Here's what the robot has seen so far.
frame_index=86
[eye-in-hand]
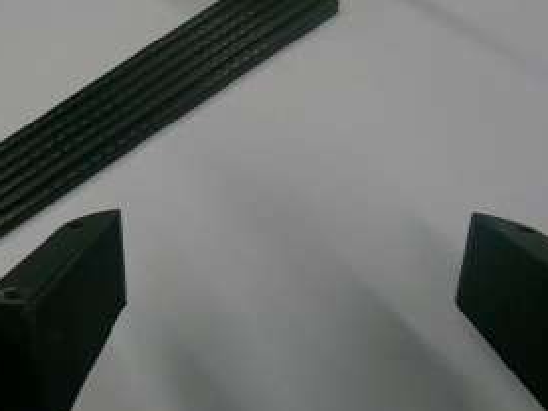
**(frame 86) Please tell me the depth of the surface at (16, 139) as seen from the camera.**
14.7 centimeters

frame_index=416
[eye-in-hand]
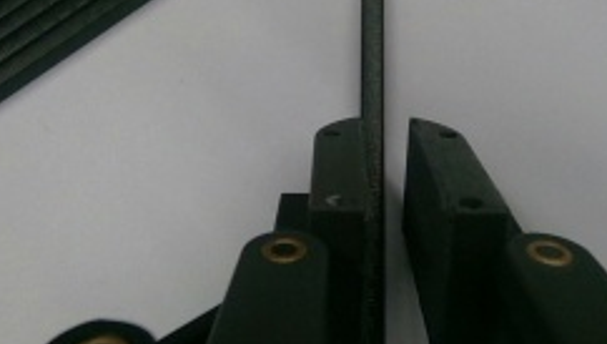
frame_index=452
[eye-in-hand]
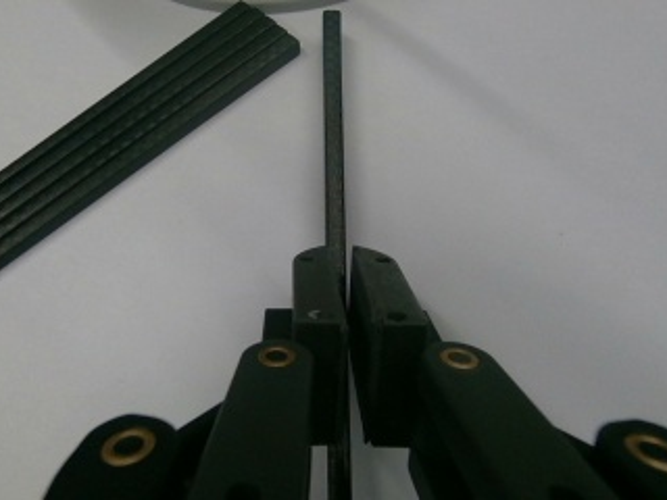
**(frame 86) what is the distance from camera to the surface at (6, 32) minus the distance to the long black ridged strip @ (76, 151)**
3.8 centimeters

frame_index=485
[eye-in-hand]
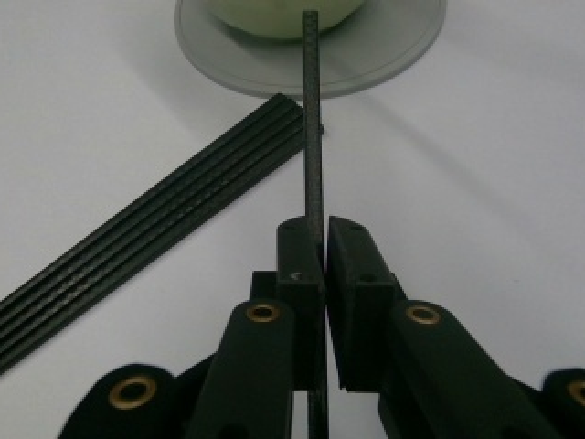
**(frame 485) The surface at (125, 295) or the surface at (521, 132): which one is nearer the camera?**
the surface at (125, 295)

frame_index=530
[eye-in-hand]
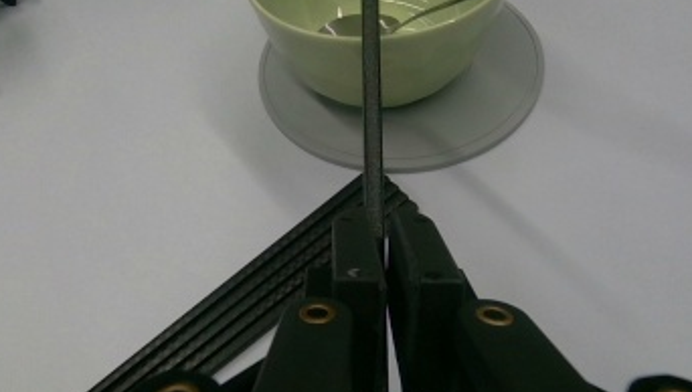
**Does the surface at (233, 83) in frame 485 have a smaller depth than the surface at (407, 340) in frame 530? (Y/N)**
N

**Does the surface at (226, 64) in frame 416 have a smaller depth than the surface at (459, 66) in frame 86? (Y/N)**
Y

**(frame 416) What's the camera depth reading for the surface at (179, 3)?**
13.7 centimeters

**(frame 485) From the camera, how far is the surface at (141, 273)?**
16.4 centimeters

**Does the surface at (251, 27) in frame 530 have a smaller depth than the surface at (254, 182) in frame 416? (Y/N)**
N

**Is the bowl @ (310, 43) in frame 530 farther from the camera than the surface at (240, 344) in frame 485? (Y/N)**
Y

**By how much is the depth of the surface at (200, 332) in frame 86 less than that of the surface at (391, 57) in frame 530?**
5.8 centimeters

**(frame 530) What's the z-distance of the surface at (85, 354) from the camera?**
18.0 centimeters

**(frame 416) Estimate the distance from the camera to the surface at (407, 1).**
13.1 centimeters

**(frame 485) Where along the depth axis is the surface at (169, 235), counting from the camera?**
16.8 centimeters

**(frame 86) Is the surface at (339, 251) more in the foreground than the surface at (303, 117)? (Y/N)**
Y

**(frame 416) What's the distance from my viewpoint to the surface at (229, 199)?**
11.8 centimeters

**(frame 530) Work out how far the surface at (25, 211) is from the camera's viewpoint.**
22.3 centimeters

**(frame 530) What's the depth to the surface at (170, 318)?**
18.6 centimeters

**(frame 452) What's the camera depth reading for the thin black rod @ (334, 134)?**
14.0 centimeters

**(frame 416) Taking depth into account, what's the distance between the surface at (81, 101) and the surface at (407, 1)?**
8.2 centimeters

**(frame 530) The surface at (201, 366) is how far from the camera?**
17.1 centimeters

